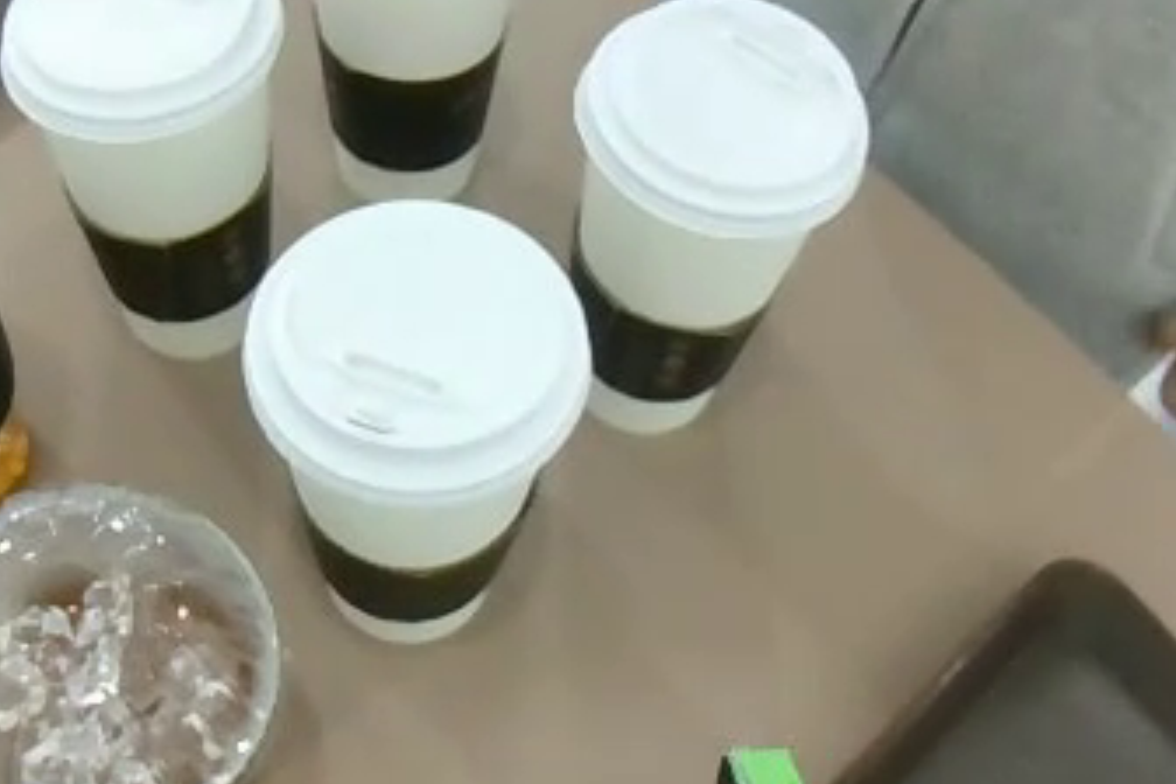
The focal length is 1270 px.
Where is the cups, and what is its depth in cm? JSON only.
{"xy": [414, 386], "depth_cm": 31.2}
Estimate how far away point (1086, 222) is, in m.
0.574
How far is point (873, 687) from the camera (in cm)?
45.4
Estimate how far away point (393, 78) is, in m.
0.465
